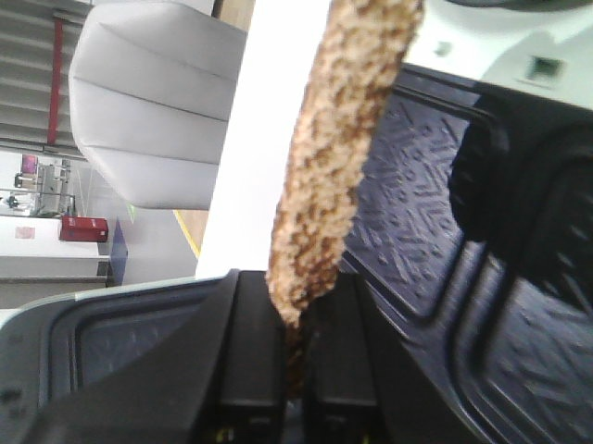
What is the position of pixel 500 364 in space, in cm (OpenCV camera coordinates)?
(8.7, 7.0, 19.6)

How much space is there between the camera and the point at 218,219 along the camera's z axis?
2.089ft

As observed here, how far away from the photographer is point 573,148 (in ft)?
0.575

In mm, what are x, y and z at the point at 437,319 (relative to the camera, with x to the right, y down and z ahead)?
(69, 58, 224)

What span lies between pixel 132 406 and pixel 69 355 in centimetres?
18.9

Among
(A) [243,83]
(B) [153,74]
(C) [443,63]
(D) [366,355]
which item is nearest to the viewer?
(D) [366,355]

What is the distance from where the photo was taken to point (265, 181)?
524mm

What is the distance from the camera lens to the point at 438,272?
227mm

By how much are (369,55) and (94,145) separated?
3.830ft

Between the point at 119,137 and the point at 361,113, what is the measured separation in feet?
3.792

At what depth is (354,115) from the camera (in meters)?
0.084

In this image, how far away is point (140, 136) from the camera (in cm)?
115.1

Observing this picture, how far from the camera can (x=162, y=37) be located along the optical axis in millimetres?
1016

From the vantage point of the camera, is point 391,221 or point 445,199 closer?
point 445,199

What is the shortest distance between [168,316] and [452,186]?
17.4 centimetres

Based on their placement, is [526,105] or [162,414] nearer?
[162,414]

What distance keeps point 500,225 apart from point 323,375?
150 millimetres

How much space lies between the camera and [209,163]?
1.226 meters

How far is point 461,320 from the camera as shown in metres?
0.213

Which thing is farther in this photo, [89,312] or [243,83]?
[243,83]

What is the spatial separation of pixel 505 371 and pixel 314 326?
142 mm

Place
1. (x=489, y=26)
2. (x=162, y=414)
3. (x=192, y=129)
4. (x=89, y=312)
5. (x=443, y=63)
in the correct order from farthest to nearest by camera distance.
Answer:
(x=192, y=129) > (x=89, y=312) > (x=443, y=63) > (x=489, y=26) > (x=162, y=414)

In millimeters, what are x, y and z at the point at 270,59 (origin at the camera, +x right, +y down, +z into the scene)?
(-32, -169, 541)
